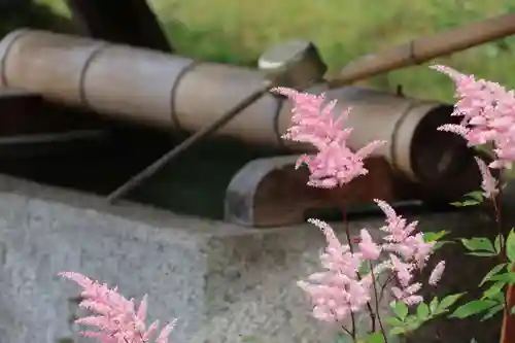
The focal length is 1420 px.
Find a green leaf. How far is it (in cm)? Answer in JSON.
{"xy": [473, 308], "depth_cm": 142.1}
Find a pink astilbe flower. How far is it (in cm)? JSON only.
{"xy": [114, 314], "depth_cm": 122.5}
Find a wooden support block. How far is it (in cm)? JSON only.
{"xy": [293, 193], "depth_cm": 195.0}
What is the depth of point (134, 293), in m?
1.962
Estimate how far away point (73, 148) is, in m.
2.613
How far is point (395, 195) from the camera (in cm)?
207.5
